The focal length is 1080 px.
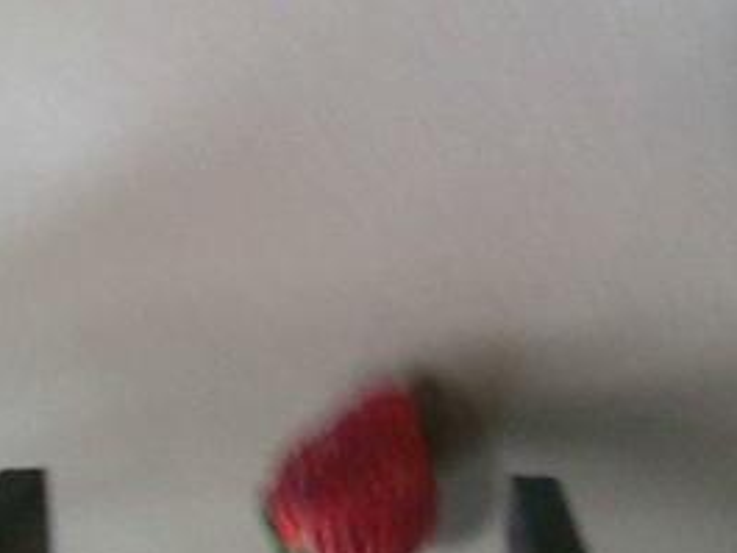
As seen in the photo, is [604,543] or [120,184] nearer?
[604,543]

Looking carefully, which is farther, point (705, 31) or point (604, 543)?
point (604, 543)

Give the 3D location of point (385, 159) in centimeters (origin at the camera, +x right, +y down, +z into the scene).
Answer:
(0.3, -2.2, 19.8)

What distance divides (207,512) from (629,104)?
0.469 feet

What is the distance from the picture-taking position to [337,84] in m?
0.198

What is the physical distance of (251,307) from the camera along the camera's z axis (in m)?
0.228

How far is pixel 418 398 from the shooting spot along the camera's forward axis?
8.36 inches

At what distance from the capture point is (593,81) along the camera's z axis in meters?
0.172

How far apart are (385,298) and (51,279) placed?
0.095 metres

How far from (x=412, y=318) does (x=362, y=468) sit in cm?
3.2

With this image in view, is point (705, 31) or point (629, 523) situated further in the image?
point (629, 523)

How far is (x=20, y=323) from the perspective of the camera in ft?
0.894

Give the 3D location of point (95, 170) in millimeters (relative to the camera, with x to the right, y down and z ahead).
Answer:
(-61, -24, 240)

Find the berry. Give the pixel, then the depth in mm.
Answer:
(357, 490), 185 mm

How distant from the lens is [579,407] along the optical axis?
0.194 m

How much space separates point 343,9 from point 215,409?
3.87 inches

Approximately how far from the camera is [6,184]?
258 millimetres

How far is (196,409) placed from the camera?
0.248 m
